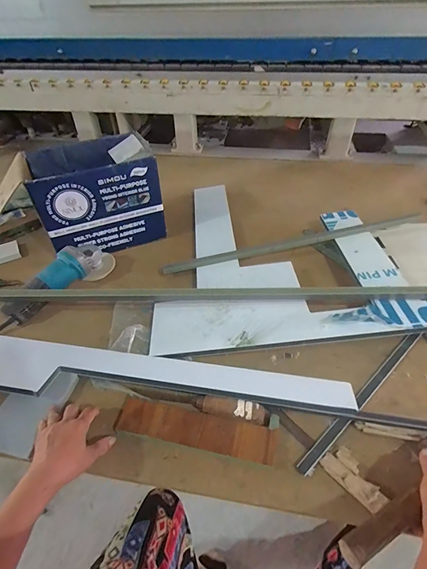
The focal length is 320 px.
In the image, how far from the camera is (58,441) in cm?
46.4

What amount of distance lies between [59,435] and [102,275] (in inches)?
17.60

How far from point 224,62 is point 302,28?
28.6 cm

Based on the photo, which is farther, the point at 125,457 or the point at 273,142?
the point at 273,142

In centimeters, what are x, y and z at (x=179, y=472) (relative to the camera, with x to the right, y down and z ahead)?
(-5.3, 29.8, 50.5)

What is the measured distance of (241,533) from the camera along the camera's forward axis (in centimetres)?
90.3

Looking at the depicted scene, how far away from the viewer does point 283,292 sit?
691 millimetres

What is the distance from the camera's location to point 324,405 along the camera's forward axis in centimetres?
55.1

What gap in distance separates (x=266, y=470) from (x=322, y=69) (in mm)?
1286

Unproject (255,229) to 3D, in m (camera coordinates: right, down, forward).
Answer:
(0.129, -0.170, 0.986)

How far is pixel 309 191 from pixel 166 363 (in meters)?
0.858

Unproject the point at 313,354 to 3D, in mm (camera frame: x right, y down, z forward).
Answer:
(205, 144, 652)

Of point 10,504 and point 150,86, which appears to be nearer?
point 10,504

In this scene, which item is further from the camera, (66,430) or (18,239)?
(18,239)

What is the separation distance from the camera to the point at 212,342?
65.0 centimetres

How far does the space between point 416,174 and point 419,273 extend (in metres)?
0.619

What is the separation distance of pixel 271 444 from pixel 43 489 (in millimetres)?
329

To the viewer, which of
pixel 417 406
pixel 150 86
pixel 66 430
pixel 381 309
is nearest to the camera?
pixel 66 430

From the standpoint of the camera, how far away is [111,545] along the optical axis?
20.48 inches

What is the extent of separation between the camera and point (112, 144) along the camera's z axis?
0.903 meters

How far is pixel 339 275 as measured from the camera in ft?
2.758

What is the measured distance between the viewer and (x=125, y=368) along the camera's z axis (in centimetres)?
64.2

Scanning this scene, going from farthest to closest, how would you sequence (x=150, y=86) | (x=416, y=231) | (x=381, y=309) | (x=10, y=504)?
(x=150, y=86), (x=416, y=231), (x=381, y=309), (x=10, y=504)
